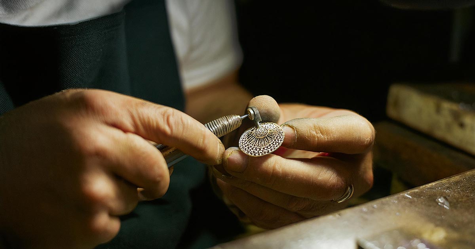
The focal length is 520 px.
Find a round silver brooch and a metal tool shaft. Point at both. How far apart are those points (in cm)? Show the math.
Round silver brooch: at (261, 139), depth: about 31.9 cm
Metal tool shaft: at (211, 125), depth: about 30.9 cm
Offset across the image: about 3.2 cm
Depth offset = 31.9 - 30.9 = 1.0 cm
Distance = sqrt(offset across the image^2 + depth offset^2) = sqrt(3.2^2 + 1.0^2) = 3.4 cm
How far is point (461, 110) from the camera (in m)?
0.439
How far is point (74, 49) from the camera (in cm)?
35.7
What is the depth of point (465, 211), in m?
0.277
